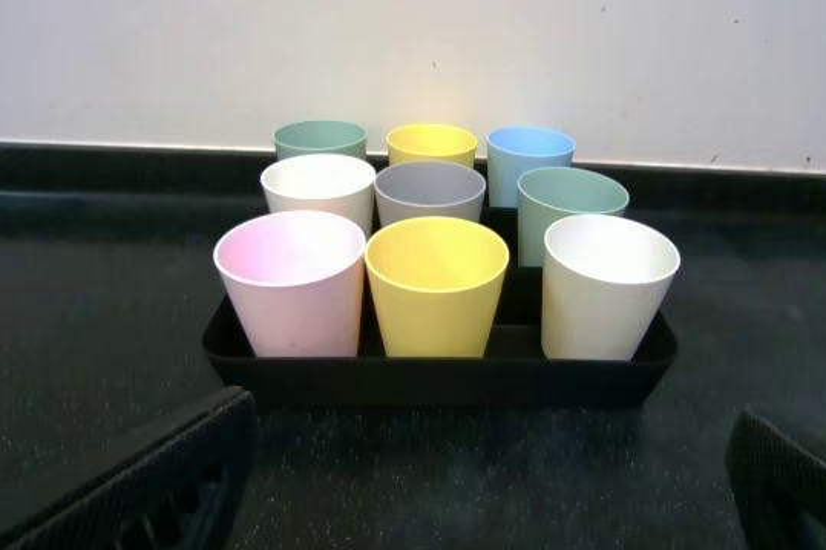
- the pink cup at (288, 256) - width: 6 centimeters
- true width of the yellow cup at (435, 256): 6 centimeters
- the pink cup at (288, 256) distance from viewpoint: 28 centimeters
